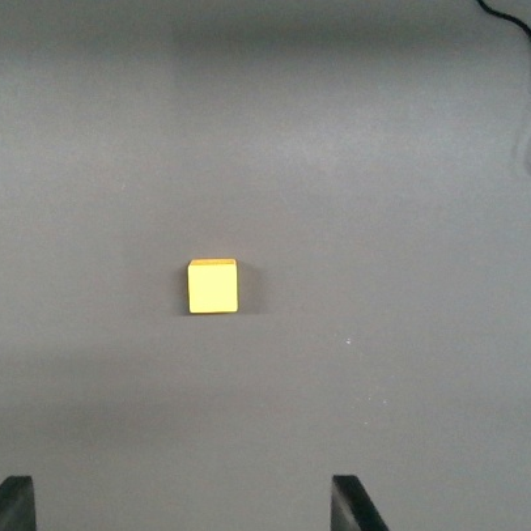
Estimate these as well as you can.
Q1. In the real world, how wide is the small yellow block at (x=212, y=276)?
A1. 50mm

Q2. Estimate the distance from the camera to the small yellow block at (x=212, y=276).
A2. 521mm

